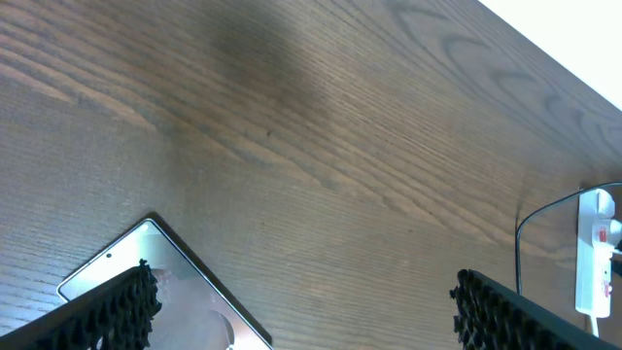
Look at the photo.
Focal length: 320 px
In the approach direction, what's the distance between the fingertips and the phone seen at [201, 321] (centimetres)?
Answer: 10.8
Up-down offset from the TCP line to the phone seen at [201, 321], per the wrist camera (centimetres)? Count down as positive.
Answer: +14.9
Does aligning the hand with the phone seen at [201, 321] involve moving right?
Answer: nope
